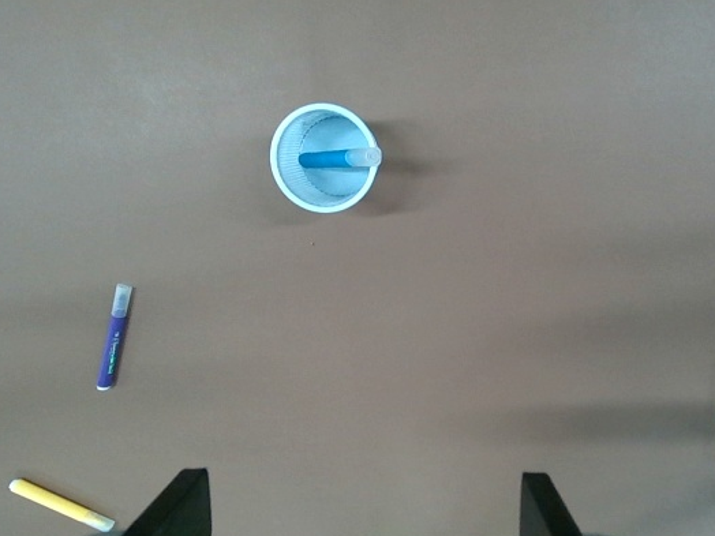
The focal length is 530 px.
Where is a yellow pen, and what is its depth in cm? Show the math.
Location: (18, 486)
Endpoints: (11, 482), (112, 527)
Span in the image = √((112 − 11)² + (527 − 482)²) = 111 px
Actual span ≈ 13.4 cm
Distance from the camera = focal length × actual span / span in the image = 530 × 13.4 / 111 = 64.0 cm
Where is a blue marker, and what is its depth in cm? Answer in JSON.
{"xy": [112, 349], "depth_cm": 59.4}
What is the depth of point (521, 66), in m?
0.508
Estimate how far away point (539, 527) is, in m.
0.127
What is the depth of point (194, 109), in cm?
52.8
